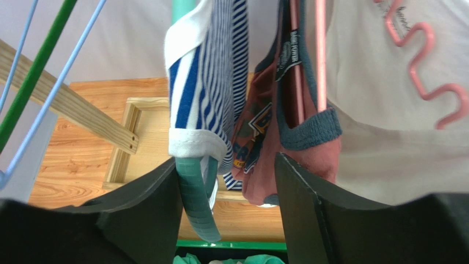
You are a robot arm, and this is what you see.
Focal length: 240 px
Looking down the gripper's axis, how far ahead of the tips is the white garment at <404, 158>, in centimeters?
2.4 centimeters

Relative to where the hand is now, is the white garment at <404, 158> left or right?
right

